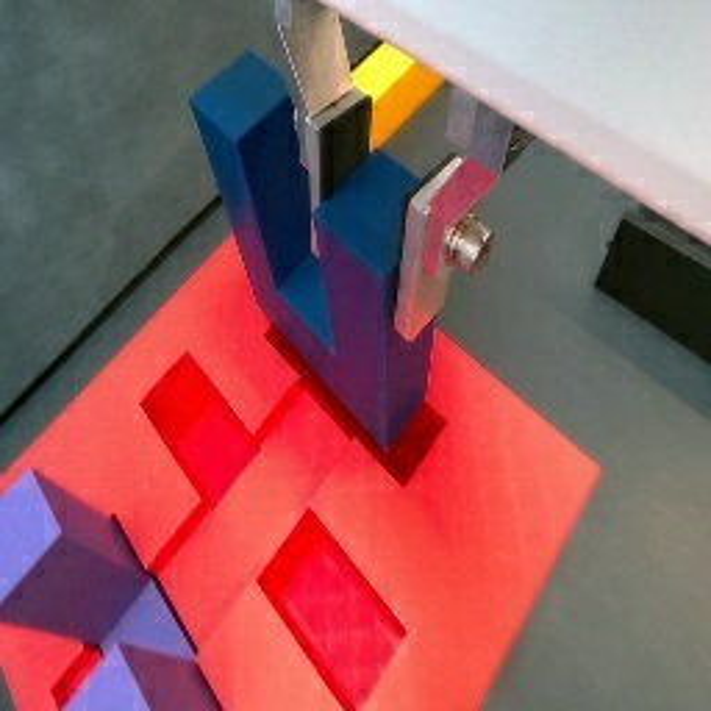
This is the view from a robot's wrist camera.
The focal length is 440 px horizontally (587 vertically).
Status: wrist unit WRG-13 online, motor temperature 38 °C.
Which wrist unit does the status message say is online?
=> The status message says wrist unit WRG-13 is online.
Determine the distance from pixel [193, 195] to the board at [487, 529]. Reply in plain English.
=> The board at [487, 529] lies at a distance from pixel [193, 195] of about 0.303 metres.
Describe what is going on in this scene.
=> A gripper with metal fingers is holding a dark blue U-shaped block over a slot in a red board. A purple block sits at the near left part of the board, which also has empty recesses. Behind them are a grey surface, a yellow object and a dark block.
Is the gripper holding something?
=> Yes, the gripper has hold of a blue U-shaped block.
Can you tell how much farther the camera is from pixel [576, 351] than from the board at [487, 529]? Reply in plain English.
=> Along the depth axis, pixel [576, 351] lies beyond the board at [487, 529] by 0.087 metres.
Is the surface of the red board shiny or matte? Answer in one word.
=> Matte
